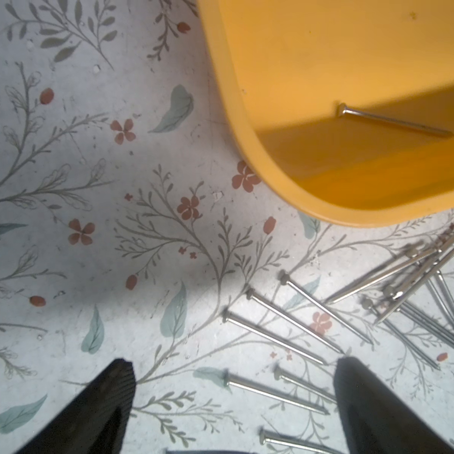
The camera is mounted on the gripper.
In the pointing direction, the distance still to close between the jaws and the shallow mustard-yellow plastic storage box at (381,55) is 102mm.
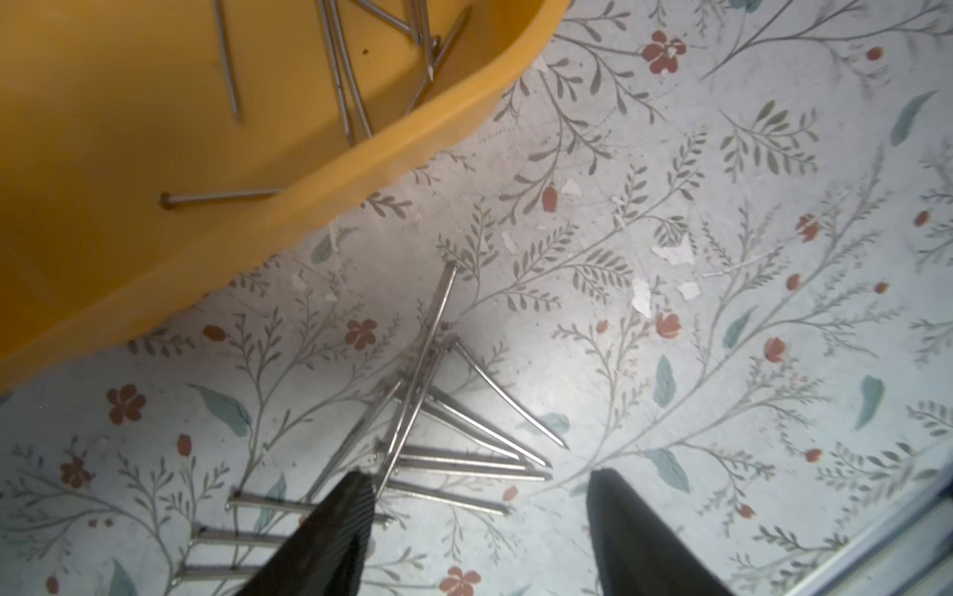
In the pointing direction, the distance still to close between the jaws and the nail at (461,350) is 61mm.
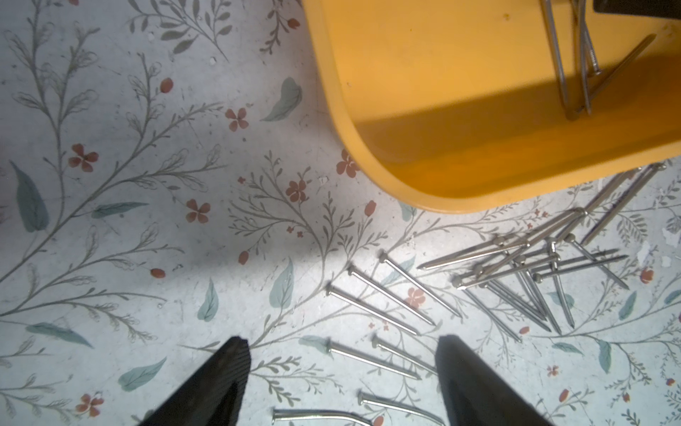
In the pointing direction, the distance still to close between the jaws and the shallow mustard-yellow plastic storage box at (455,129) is 91mm.
